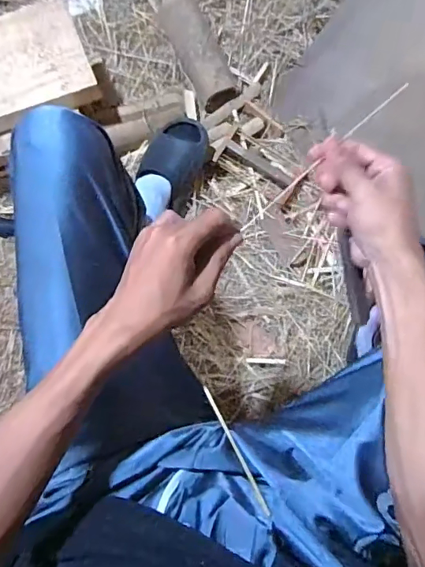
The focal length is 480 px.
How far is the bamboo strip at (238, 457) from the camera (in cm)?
44.9
